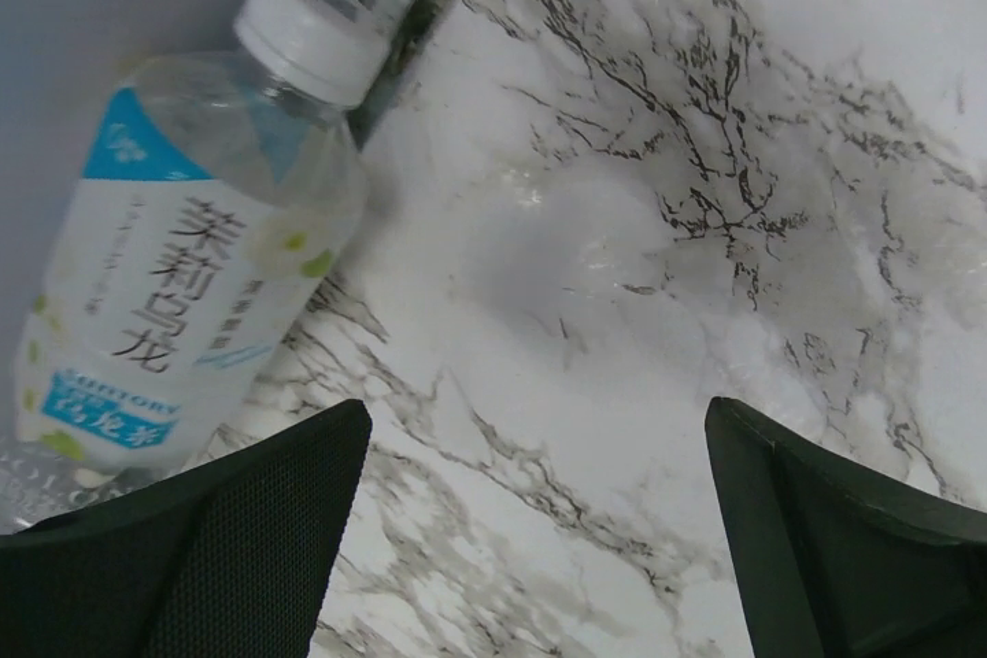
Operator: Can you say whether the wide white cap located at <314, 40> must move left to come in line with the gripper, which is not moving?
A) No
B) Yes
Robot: A
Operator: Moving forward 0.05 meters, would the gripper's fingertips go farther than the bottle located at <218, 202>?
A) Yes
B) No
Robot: A
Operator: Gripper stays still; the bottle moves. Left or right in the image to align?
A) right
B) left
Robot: A
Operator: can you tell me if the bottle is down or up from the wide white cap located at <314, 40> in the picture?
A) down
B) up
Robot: A
